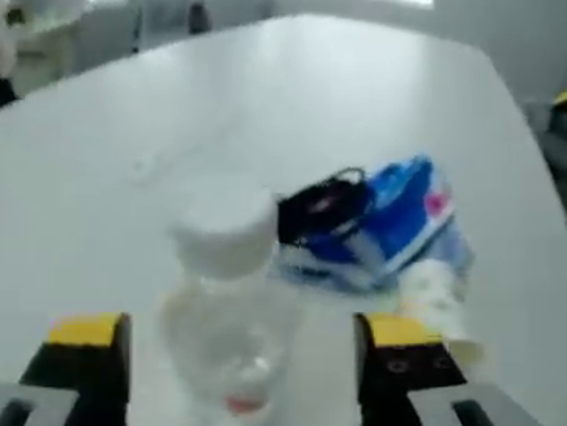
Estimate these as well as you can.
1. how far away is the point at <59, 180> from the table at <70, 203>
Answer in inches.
about 3 in
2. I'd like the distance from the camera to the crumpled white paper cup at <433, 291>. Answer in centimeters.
about 22 cm
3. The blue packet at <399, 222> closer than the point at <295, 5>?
yes
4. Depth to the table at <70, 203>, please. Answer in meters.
about 0.34 m
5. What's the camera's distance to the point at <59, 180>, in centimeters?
about 38 cm
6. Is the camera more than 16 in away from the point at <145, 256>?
no
